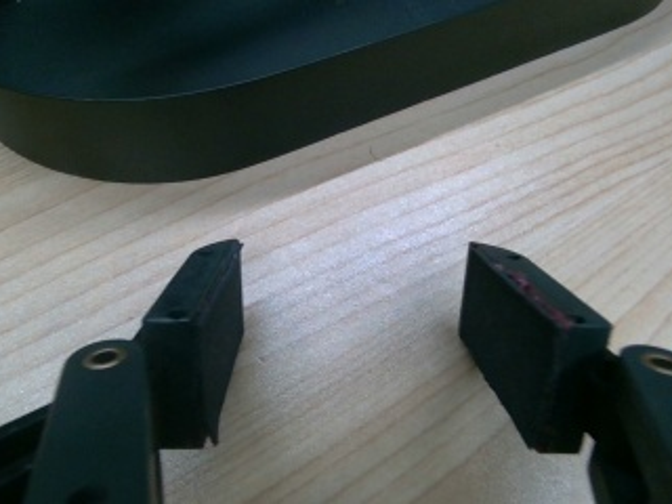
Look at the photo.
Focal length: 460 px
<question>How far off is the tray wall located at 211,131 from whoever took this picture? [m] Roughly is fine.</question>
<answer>Approximately 0.11 meters</answer>
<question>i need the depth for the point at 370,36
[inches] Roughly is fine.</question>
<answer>Approximately 6 inches</answer>
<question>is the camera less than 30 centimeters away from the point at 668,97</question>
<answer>Yes</answer>
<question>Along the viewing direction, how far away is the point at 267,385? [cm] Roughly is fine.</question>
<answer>Approximately 10 centimeters</answer>
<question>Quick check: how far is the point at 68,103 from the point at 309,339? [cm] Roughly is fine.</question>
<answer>Approximately 8 centimeters</answer>
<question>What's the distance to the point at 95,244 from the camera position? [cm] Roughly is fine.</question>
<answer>Approximately 12 centimeters</answer>
